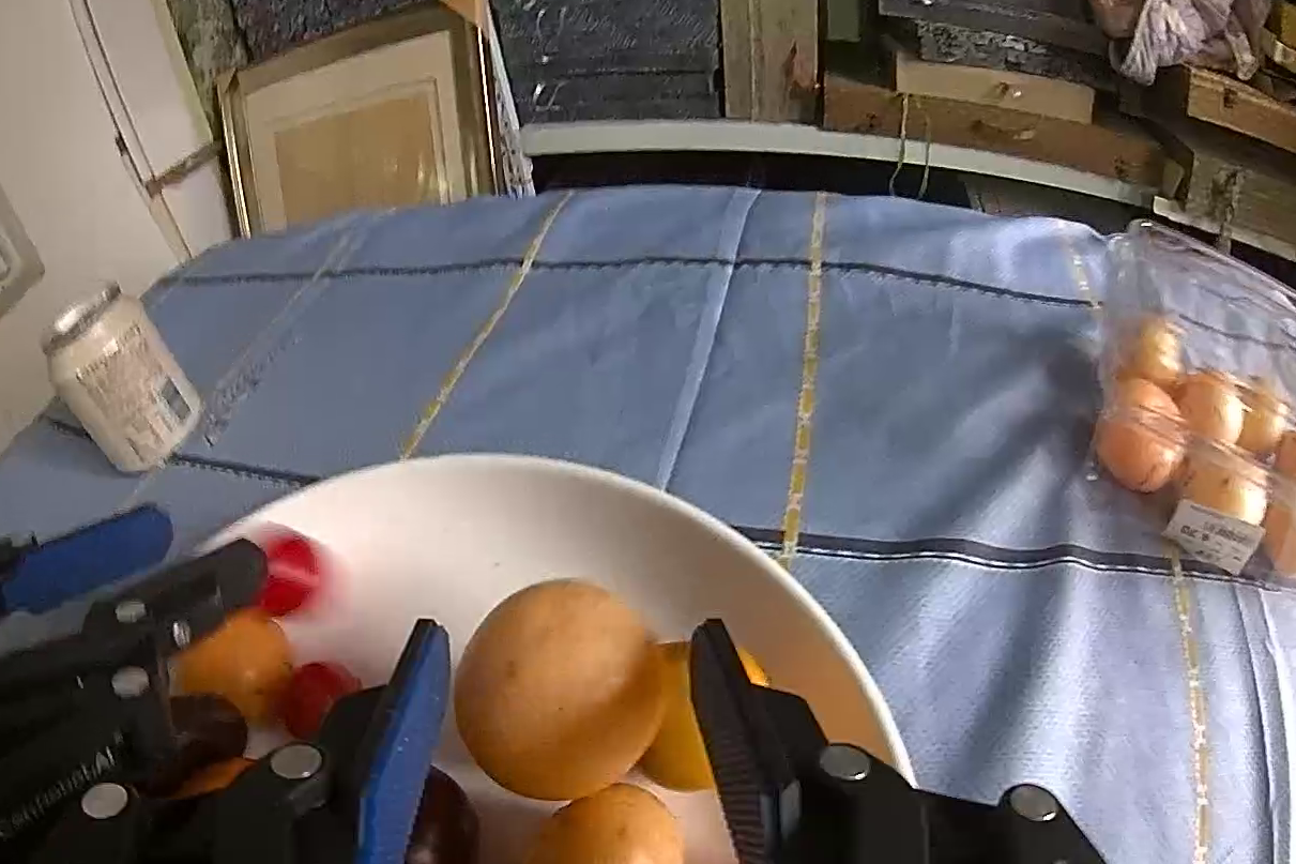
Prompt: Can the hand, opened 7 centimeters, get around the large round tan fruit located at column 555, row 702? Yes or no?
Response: yes

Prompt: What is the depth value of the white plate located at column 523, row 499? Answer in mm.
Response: 201 millimeters

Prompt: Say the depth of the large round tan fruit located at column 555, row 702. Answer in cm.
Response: 11.7 centimeters

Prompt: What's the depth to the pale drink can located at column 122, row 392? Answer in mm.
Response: 273 millimeters

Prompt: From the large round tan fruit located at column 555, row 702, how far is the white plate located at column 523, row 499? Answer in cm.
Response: 9.2 centimeters

